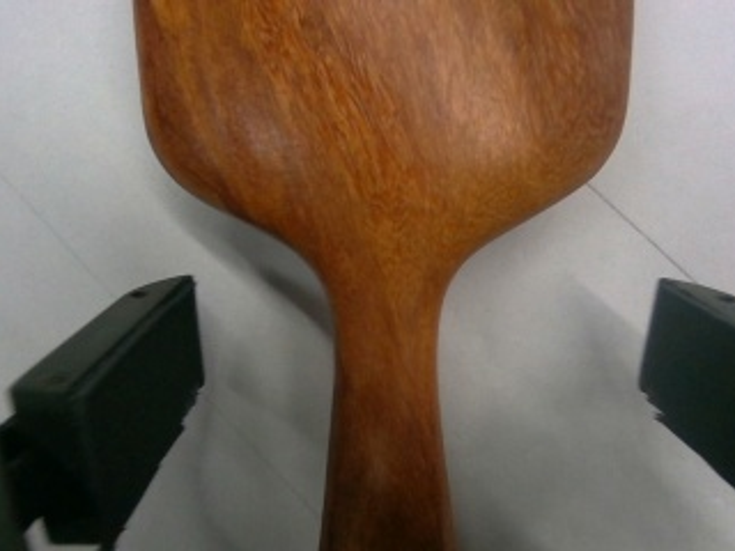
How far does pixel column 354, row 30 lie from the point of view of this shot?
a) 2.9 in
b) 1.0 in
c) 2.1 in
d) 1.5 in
a) 2.9 in
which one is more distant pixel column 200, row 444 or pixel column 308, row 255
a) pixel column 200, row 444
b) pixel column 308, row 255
a) pixel column 200, row 444
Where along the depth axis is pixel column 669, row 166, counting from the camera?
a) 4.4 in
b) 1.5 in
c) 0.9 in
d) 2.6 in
a) 4.4 in
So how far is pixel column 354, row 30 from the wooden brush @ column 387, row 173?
0.8 in.
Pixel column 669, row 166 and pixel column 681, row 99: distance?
0.7 in.
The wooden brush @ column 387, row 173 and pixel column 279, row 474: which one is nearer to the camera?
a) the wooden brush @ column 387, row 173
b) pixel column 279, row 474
a) the wooden brush @ column 387, row 173
